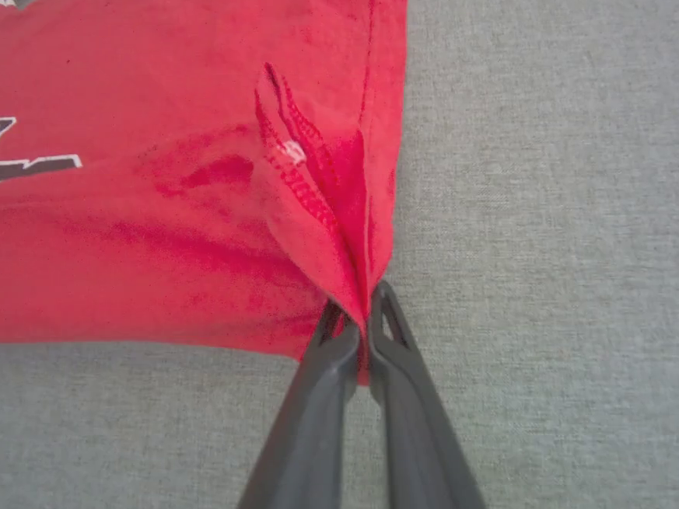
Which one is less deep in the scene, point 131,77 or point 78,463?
point 78,463
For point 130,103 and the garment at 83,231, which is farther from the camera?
point 130,103
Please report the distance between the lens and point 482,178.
155 mm
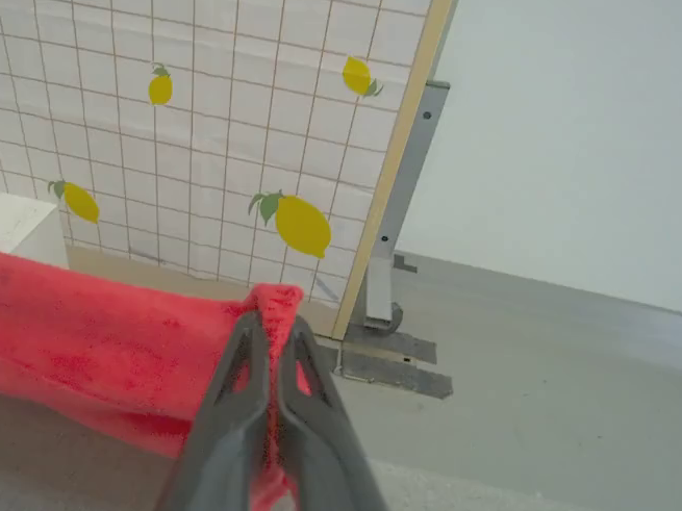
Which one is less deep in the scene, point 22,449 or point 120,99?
point 22,449
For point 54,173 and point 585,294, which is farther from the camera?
point 585,294
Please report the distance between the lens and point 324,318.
808 mm
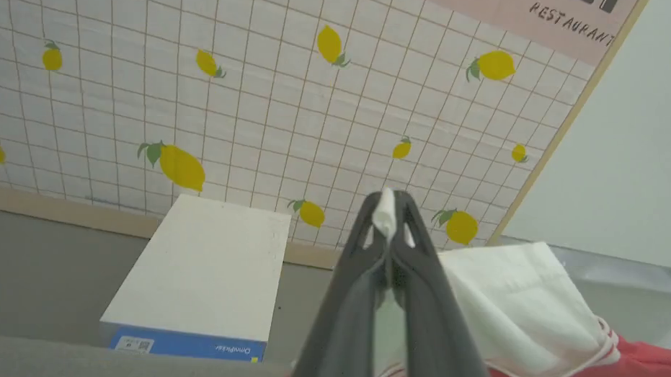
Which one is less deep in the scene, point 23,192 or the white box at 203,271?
the white box at 203,271
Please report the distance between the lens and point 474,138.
659 mm
